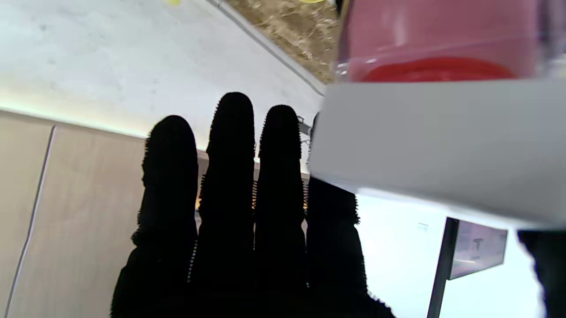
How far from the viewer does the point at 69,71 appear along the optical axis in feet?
1.07

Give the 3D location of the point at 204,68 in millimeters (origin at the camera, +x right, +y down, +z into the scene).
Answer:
(-145, -184, 496)

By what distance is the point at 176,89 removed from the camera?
0.45 metres

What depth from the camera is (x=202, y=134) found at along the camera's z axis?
0.49 meters

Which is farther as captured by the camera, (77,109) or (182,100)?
(182,100)

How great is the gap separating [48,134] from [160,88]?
0.17 m

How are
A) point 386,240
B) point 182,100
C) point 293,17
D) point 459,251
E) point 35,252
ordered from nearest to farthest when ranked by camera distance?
point 35,252, point 182,100, point 293,17, point 459,251, point 386,240

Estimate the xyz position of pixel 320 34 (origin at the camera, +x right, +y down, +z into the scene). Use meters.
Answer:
(0.111, -0.300, 0.583)

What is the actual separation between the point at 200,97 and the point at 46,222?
312 millimetres

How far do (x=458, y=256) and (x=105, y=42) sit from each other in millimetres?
969

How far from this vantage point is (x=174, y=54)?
1.474 feet

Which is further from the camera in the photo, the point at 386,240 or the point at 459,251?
the point at 386,240

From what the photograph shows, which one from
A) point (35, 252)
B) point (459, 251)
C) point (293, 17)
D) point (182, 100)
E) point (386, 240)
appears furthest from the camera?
point (386, 240)

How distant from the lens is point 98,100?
0.35m

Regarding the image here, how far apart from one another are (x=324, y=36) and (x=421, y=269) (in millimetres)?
1277

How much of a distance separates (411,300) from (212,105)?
1336 millimetres

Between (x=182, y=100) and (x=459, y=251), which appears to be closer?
(x=182, y=100)

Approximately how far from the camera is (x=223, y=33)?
0.54 meters

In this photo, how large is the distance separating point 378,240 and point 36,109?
1286mm

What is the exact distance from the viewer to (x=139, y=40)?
1.319 feet

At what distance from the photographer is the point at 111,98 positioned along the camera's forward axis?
367 millimetres

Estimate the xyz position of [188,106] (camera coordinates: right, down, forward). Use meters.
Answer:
(-0.168, -0.100, 0.469)

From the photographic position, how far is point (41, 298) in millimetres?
321
